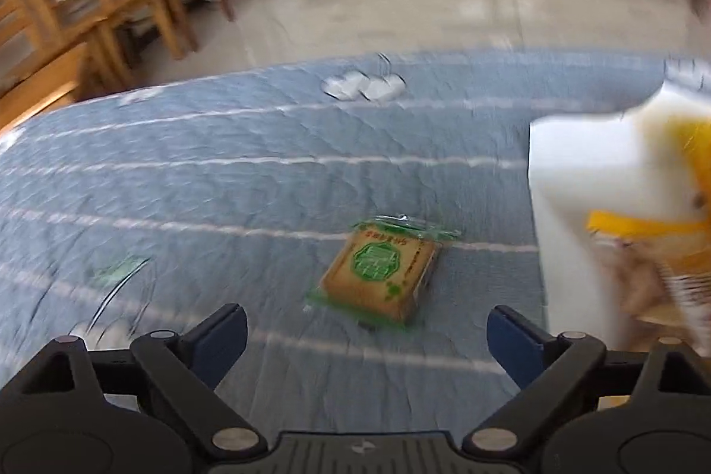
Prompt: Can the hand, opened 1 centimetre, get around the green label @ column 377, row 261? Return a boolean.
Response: False

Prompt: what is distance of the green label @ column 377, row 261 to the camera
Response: 20.1 centimetres

